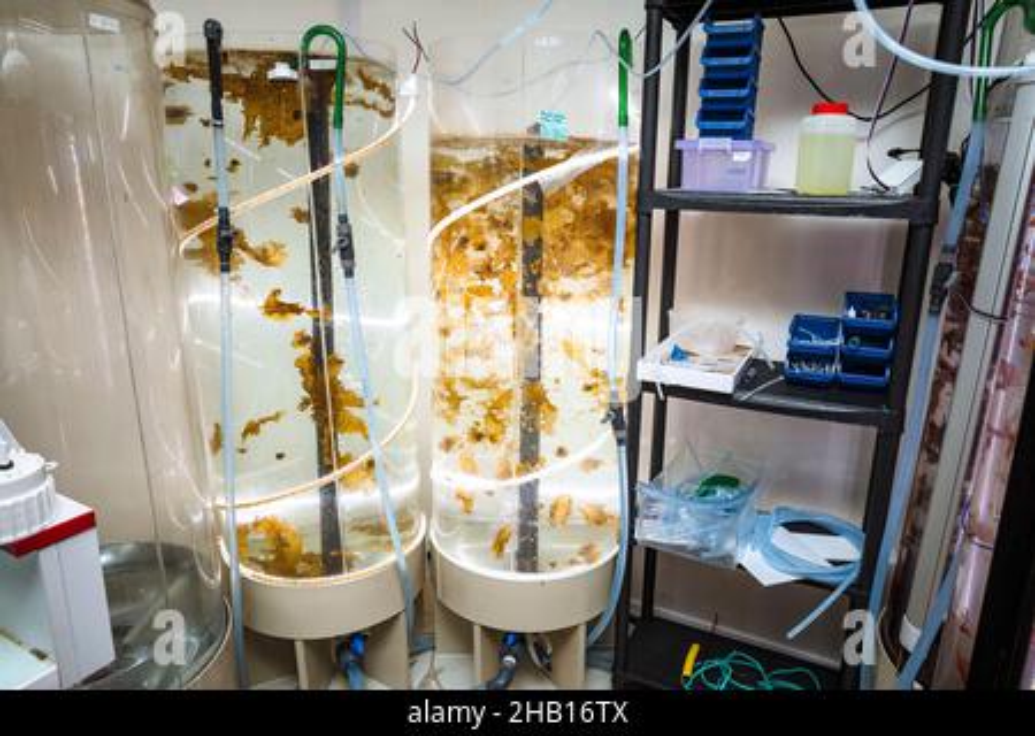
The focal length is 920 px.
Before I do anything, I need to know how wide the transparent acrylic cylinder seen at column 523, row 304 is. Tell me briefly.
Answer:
Around 0.53 m, I'd say.
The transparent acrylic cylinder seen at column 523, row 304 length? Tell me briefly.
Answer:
I'd guess 1.47 m.
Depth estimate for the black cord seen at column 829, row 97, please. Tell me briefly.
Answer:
It's 2.45 m away.
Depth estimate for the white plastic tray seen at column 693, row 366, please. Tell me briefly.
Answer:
The depth is 2.27 m.
